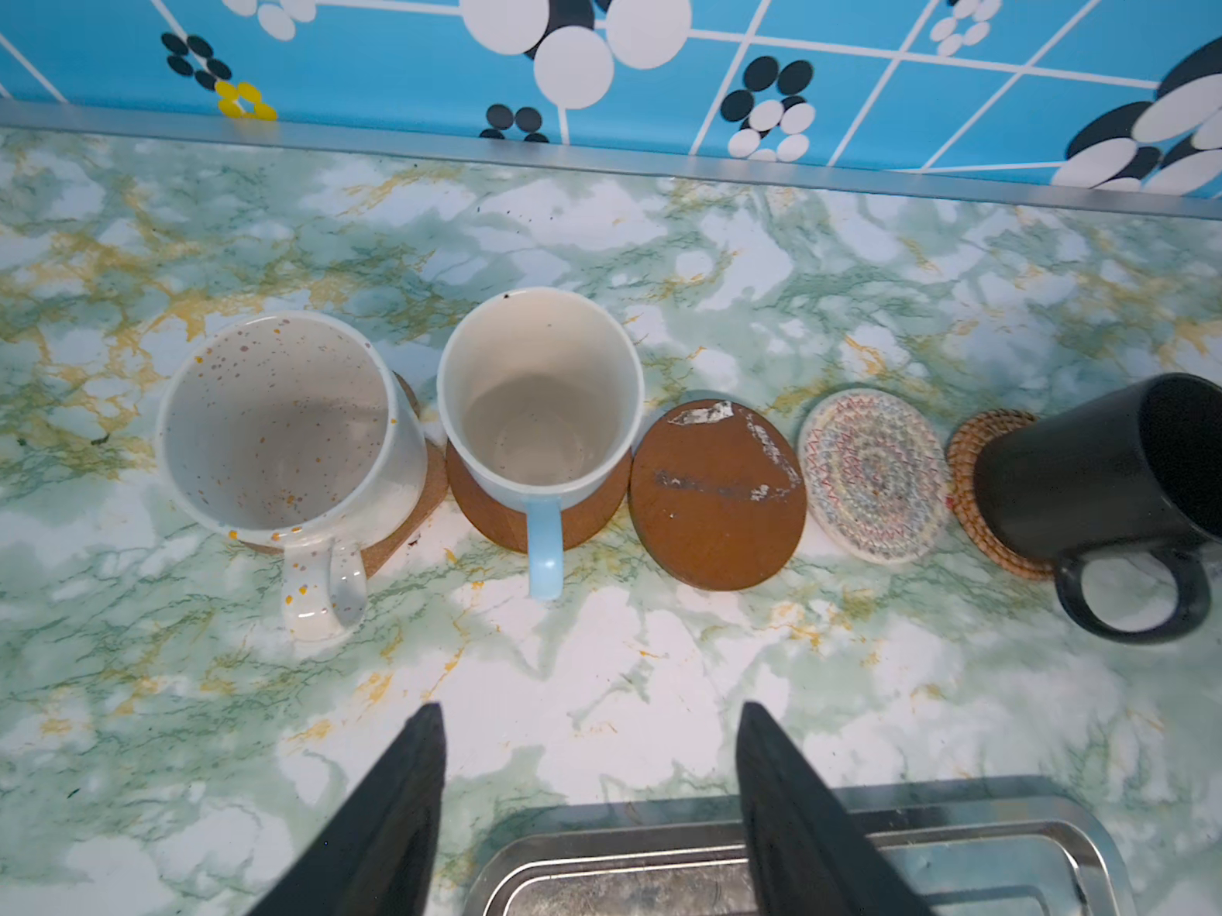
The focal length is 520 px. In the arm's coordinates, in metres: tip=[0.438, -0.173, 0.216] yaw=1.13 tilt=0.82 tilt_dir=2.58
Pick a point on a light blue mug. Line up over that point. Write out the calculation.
Light blue mug: at (559, 359)
Where the gripper would land: (535, 667)
Offset right in the picture ≈ 0.005 m
Offset up in the picture ≈ 0.136 m
Picture right, in the arm's axes = (cos(yaw), sin(yaw)) = (cos(1.13), sin(1.13)) = (0.427, 0.904)
Picture up, in the arm's axes = (-sin(yaw), cos(yaw)) = (-0.904, 0.427)
Move = offset right * picture right + offset up * picture up = 0.005 * (0.427, 0.904) + 0.136 * (-0.904, 0.427) = (-0.121, 0.063) m
Target = tip + move = (0.438, -0.173) + (-0.121, 0.063) = (0.317, -0.110) m
Distance to move = sqrt((-0.121)^2 + 0.063^2) = 0.136 m
Lined up before moving (within 0.02 m)? 0.136 >= 0.02, so no
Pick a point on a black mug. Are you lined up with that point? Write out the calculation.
Black mug: at (1142, 473)
Where the gripper would land: (535, 667)
Offset right in the picture ≈ 0.280 m
Offset up in the picture ≈ 0.080 m
Picture right, in the arm's axes = (cos(yaw), sin(yaw)) = (cos(1.13), sin(1.13)) = (0.427, 0.904)
Picture up, in the arm's axes = (-sin(yaw), cos(yaw)) = (-0.904, 0.427)
Move = offset right * picture right + offset up * picture up = 0.280 * (0.427, 0.904) + 0.080 * (-0.904, 0.427) = (0.047, 0.287) m
Target = tip + move = (0.438, -0.173) + (0.047, 0.287) = (0.485, 0.114) m
Distance to move = sqrt(0.047^2 + 0.287^2) = 0.291 m
Lined up (within 0.02 m)? 0.291 >= 0.02, so no
